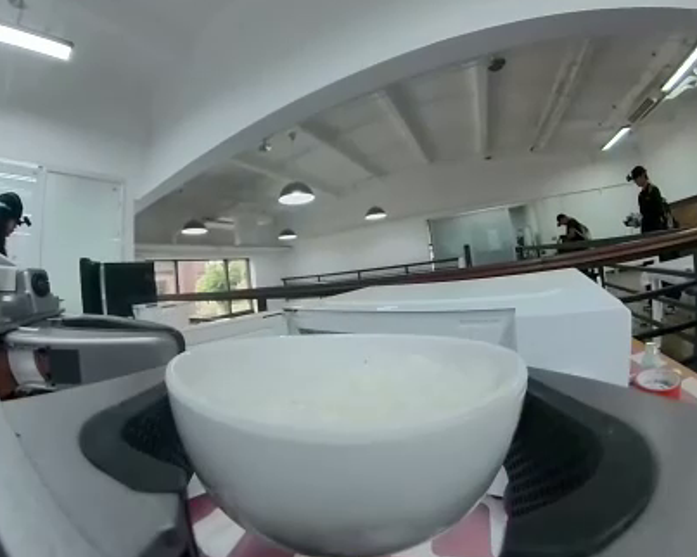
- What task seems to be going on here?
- Handling or moving a bowl
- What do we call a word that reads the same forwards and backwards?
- A word that reads the same in both directions is called a palindrome.
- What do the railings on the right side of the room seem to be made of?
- The railings seem to be made of dark metal, with a brown handrail on top.
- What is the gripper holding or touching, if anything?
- A white bowl, it seems
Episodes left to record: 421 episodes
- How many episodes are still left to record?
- 421 episodes
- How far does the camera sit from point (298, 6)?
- 1305 millimetres
